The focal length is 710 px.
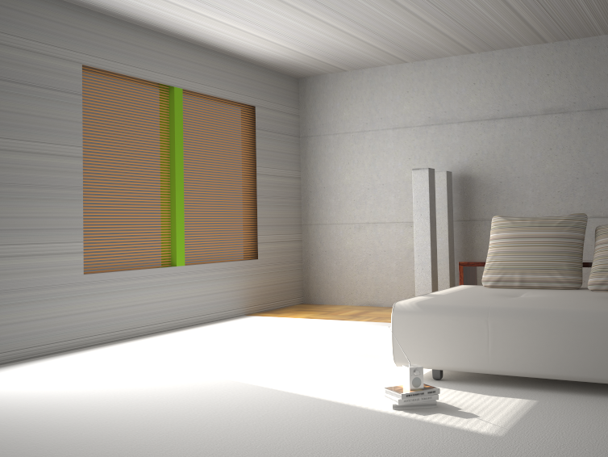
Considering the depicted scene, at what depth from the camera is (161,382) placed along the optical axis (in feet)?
16.5

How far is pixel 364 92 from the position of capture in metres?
9.40

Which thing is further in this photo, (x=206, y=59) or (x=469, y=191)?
(x=469, y=191)

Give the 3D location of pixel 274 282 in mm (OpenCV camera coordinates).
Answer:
(-379, 692, 9311)

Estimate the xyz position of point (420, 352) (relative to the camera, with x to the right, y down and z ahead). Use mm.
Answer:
(783, 828, 4801)

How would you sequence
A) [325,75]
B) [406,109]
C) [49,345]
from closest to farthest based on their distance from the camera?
[49,345] < [406,109] < [325,75]

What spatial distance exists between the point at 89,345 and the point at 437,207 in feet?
13.9

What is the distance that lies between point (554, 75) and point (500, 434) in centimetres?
571

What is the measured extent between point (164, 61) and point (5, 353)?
11.0 feet

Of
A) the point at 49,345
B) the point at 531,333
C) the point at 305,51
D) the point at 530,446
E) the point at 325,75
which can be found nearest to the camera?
the point at 530,446

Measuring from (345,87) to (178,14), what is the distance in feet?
10.6

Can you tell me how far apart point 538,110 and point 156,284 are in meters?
4.77

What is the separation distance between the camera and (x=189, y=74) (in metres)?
7.89

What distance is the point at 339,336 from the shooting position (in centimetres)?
689

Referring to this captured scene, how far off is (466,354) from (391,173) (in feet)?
15.8

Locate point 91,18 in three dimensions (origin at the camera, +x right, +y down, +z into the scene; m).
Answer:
(-2.00, -1.98, 6.69)

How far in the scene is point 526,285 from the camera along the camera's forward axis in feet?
18.6

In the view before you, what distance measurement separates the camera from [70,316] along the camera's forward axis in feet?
21.2

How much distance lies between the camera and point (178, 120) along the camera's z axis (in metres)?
7.74

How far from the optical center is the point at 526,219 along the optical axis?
5956mm

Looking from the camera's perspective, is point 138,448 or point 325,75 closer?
point 138,448

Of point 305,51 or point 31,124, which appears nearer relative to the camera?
point 31,124

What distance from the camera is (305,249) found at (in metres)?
9.90
